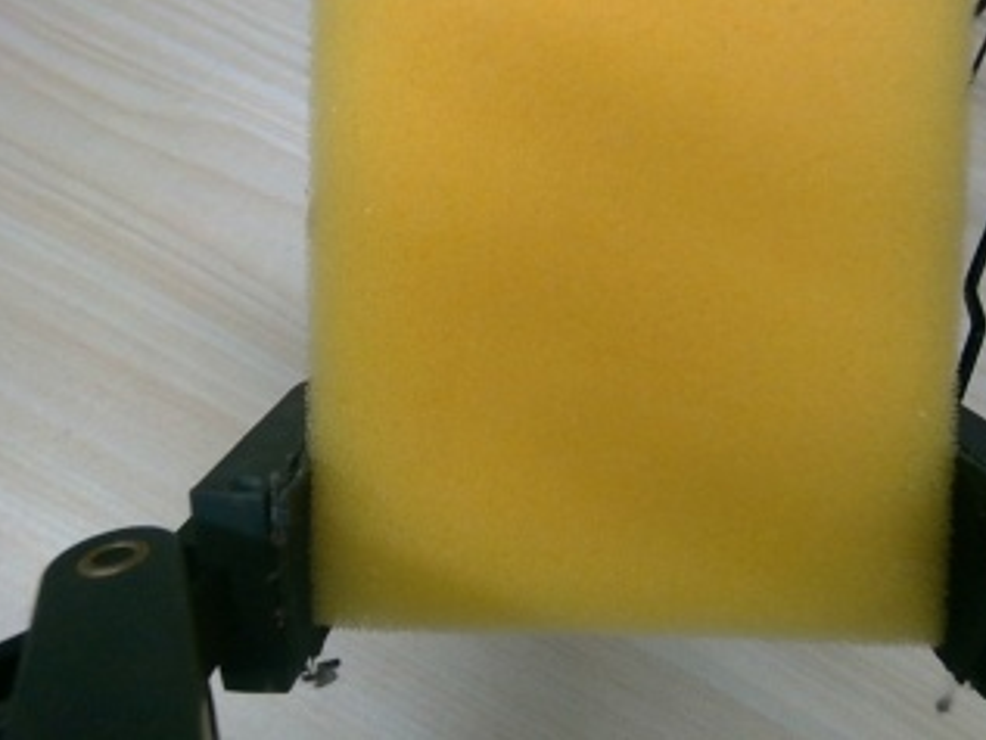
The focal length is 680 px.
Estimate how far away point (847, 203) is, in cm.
7.2
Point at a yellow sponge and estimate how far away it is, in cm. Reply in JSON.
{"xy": [642, 178], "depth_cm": 7.2}
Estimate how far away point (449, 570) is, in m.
0.07
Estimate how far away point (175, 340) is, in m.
0.20
